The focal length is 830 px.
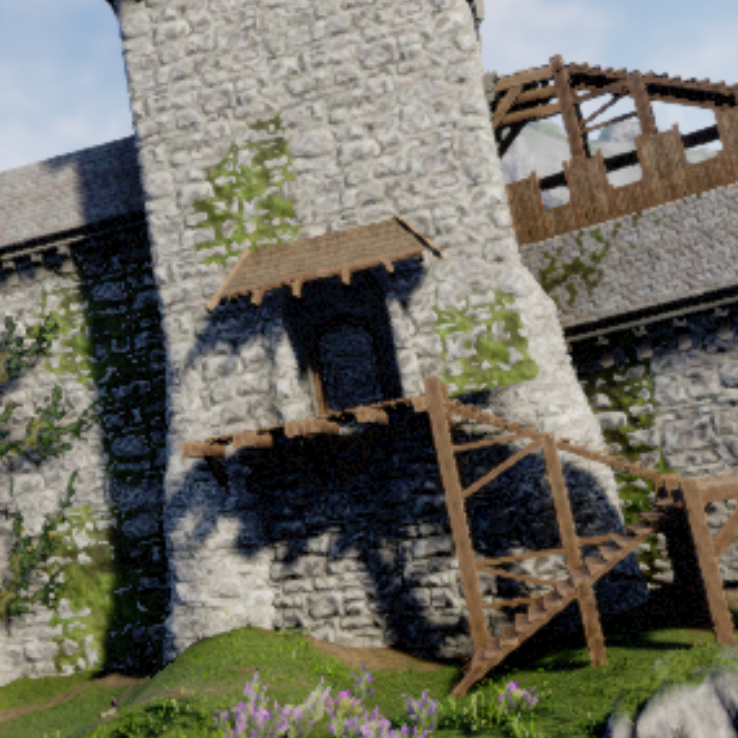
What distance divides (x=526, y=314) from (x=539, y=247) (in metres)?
3.10

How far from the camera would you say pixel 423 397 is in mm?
18832

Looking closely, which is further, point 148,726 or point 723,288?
point 723,288

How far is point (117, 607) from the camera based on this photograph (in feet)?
82.9

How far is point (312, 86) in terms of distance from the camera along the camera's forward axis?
22.8 m

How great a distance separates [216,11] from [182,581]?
15.8m

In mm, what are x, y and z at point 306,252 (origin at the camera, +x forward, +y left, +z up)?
(21893, 1643, 3111)

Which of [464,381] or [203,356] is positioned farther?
[203,356]

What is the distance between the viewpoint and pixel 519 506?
20085mm

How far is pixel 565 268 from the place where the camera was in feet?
74.9

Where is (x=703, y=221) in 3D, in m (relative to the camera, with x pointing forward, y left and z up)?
(21.33, -8.58, 3.82)

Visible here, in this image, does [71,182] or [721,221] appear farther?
[71,182]

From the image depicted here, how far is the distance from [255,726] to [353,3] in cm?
1850

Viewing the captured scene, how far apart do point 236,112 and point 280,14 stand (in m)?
3.03

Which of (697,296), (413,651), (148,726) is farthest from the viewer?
(697,296)

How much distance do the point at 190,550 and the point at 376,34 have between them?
1462 centimetres

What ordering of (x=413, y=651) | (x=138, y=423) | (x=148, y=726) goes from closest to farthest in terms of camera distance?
(x=148, y=726), (x=413, y=651), (x=138, y=423)

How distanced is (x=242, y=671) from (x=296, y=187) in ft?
40.7

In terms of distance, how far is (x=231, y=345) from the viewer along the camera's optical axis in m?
22.3

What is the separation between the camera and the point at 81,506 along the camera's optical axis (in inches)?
1019

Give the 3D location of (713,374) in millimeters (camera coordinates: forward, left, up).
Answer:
(21464, -8902, -102)

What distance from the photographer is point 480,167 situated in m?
21.5

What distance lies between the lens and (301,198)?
883 inches
